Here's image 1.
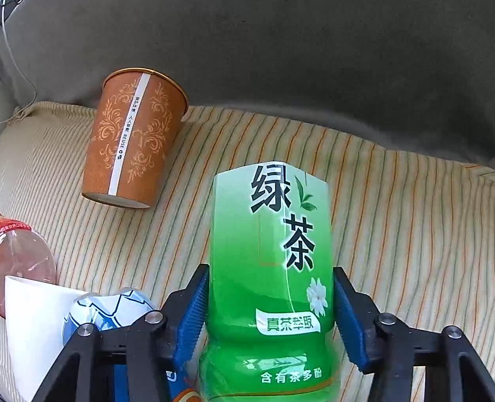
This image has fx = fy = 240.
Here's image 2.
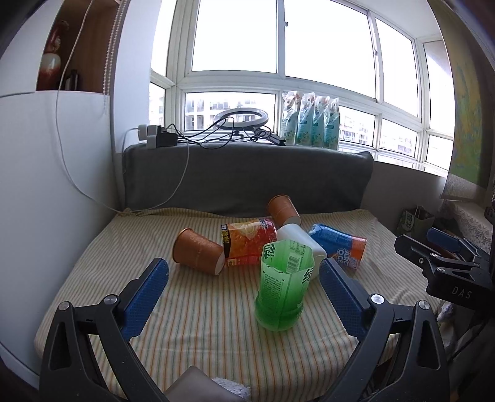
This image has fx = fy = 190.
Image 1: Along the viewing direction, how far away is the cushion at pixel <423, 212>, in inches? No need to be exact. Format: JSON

{"estimate_in": 5}

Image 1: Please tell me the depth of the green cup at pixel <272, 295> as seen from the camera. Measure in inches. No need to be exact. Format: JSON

{"estimate_in": 3}

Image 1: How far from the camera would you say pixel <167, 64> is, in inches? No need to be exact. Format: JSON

{"estimate_in": 8}

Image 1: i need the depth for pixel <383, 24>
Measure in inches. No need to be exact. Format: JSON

{"estimate_in": 4}

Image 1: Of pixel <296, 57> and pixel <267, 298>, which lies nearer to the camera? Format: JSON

{"estimate": "pixel <267, 298>"}

